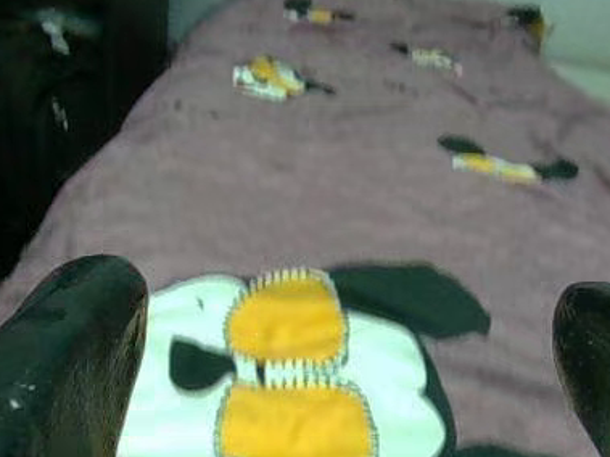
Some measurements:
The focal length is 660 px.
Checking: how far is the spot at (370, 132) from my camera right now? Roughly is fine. around 27 in
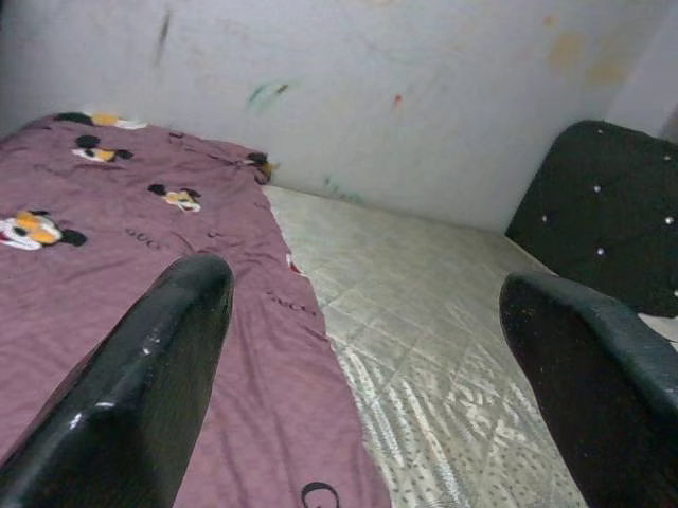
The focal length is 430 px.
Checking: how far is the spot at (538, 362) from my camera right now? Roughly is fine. around 3 in
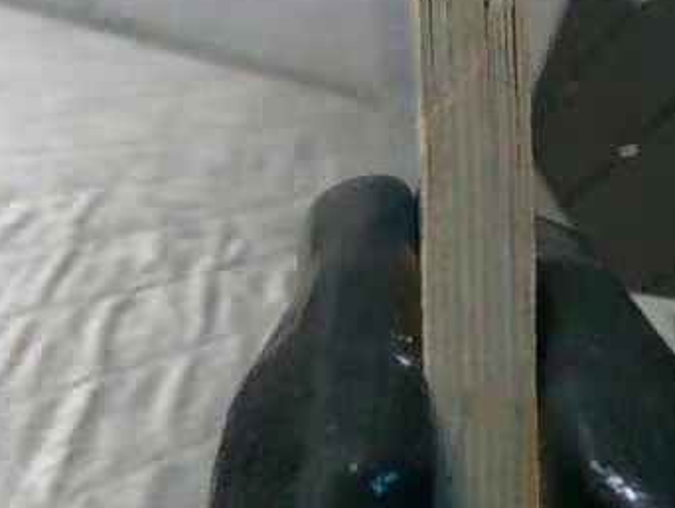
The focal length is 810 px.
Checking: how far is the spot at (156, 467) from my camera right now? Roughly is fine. around 25 in
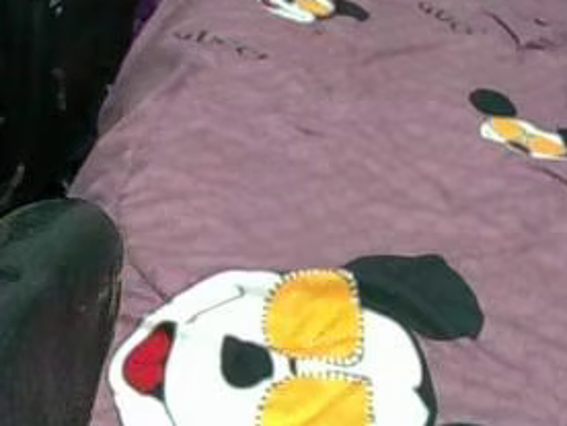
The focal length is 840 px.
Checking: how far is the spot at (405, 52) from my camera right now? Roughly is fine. around 36 in
